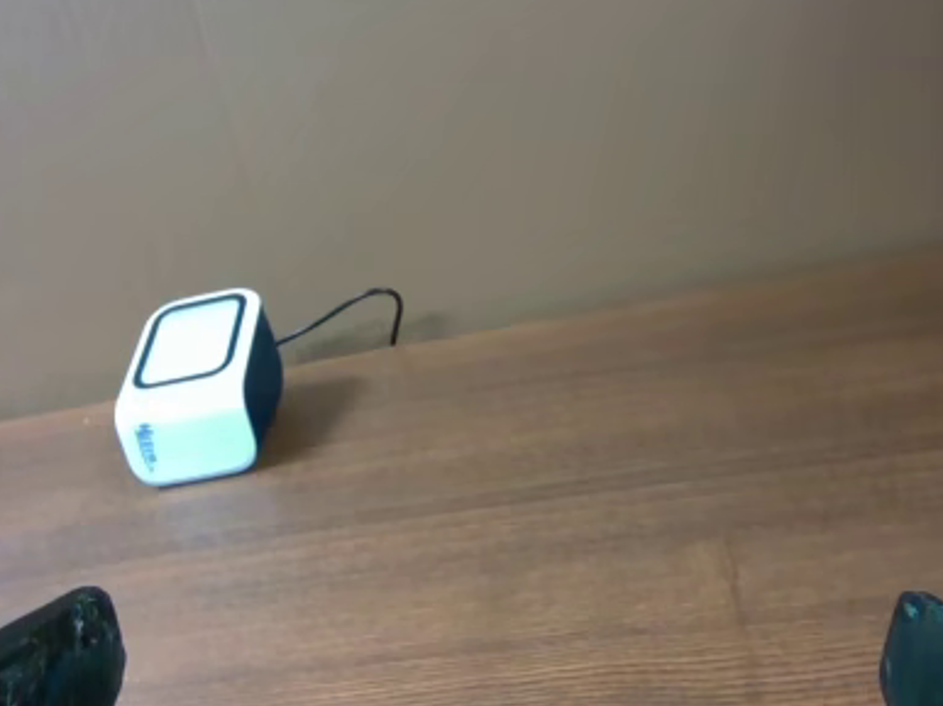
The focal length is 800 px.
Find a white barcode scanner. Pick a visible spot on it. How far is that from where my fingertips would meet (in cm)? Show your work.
Where the fingertips would meet: pixel (501, 628), depth ≈ 9.5 cm
White barcode scanner: pixel (203, 379), depth ≈ 50.9 cm
Forward = object depth - fingertip depth = 50.9 - 9.5 = 41.4 cm
Right of the fingertips ≈ -19.2 cm
Down from the fingertips ≈ -0.7 cm
Total distance = √(forward² + right² + down²) = √(41.4² + (-19.2)² + (-0.7)²) = 45.6 cm
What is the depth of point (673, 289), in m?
0.64
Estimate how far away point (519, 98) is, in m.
0.58
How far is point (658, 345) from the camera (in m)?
0.56
